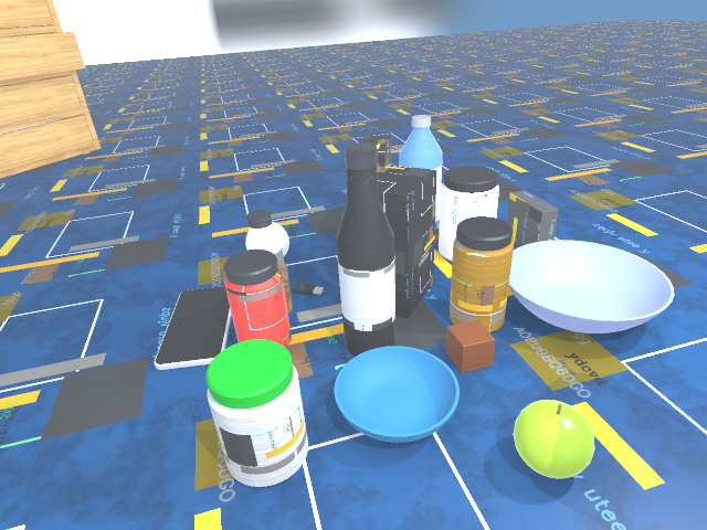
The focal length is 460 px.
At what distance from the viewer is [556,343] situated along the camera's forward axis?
52.1 cm

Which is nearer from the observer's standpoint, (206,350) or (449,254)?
(206,350)

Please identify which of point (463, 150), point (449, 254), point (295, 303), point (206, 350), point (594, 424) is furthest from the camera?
point (463, 150)

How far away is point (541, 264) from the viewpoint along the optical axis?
0.624 meters

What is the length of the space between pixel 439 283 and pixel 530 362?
183 mm

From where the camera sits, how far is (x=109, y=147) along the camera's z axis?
1.439m

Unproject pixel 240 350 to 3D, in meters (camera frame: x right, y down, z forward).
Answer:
(-0.093, 0.070, 0.378)

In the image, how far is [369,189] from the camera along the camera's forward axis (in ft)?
1.424

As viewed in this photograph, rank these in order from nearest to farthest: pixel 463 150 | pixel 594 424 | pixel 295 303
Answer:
pixel 594 424, pixel 295 303, pixel 463 150

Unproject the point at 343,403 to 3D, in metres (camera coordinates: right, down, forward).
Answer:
(-0.010, 0.131, 0.435)

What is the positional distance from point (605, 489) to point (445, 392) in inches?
5.81

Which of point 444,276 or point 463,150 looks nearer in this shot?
point 444,276

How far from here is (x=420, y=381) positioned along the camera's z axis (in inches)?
18.56

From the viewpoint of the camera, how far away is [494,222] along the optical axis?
0.513 metres

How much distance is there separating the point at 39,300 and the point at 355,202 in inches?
20.48

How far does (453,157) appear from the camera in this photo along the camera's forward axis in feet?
3.767

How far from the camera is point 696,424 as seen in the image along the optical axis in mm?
416

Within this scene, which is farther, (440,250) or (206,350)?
(440,250)

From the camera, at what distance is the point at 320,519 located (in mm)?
359

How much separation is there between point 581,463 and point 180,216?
31.49 inches

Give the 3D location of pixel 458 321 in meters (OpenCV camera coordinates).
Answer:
(0.124, 0.067, 0.544)

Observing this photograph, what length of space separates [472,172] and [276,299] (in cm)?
34.3

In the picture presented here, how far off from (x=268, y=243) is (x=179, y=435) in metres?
0.248
